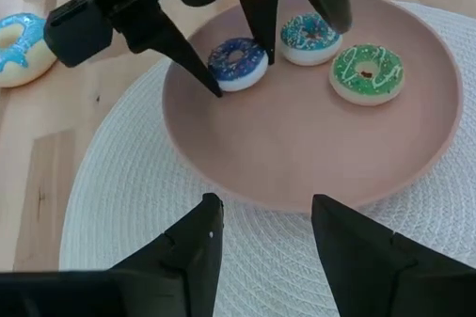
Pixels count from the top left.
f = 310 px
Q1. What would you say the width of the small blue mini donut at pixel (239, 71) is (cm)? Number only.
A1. 3.9

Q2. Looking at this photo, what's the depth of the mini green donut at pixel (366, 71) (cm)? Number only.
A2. 21.1

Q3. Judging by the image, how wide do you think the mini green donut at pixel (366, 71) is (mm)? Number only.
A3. 48

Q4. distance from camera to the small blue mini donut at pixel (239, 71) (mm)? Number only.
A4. 217

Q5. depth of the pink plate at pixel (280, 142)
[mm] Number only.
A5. 208

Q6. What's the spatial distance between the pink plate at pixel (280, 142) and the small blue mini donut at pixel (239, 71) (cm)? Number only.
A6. 5.9

